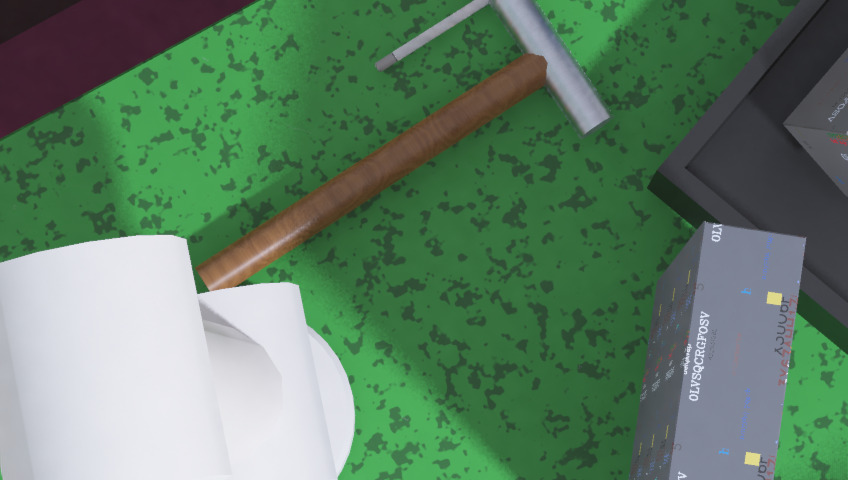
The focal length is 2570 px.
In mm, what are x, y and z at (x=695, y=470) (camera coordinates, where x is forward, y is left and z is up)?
(1394, -147, -125)

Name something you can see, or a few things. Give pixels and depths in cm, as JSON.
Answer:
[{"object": "hammer", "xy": [425, 142], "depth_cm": 168.0}]

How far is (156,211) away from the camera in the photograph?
170.0 cm

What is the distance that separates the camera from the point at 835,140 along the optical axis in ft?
5.202

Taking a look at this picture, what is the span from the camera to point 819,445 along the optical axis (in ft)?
5.511

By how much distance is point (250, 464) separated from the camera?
57.42 inches

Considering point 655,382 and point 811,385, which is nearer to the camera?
point 655,382

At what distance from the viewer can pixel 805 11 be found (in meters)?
1.641

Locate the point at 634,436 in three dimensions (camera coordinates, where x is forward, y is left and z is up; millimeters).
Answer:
(1680, -137, -128)

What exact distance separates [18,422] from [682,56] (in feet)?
2.157

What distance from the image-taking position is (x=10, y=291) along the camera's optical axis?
120.8 cm

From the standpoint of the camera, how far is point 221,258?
5.485 ft

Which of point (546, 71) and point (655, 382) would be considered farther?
point (546, 71)

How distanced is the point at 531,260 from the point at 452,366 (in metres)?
0.087

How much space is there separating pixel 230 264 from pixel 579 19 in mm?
285

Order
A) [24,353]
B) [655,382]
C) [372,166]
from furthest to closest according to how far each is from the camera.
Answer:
[372,166] > [655,382] > [24,353]

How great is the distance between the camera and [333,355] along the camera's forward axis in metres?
1.655

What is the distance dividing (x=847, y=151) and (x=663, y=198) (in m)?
0.150
